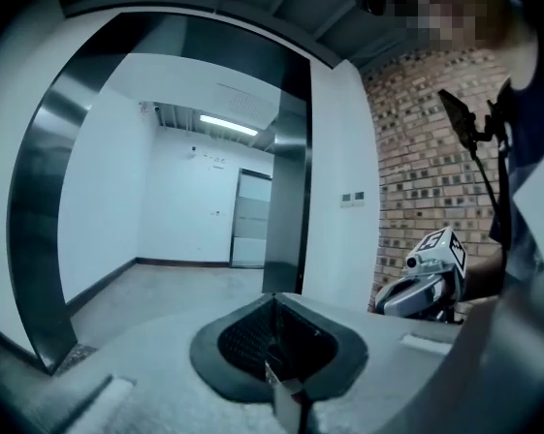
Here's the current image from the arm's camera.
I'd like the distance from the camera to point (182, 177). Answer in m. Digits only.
3.157
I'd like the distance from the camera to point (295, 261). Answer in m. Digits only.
0.795
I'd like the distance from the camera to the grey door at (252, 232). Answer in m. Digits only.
3.961
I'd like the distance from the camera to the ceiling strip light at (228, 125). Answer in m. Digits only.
2.683
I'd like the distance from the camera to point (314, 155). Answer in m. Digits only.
0.864
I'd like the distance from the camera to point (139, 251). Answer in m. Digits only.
2.570
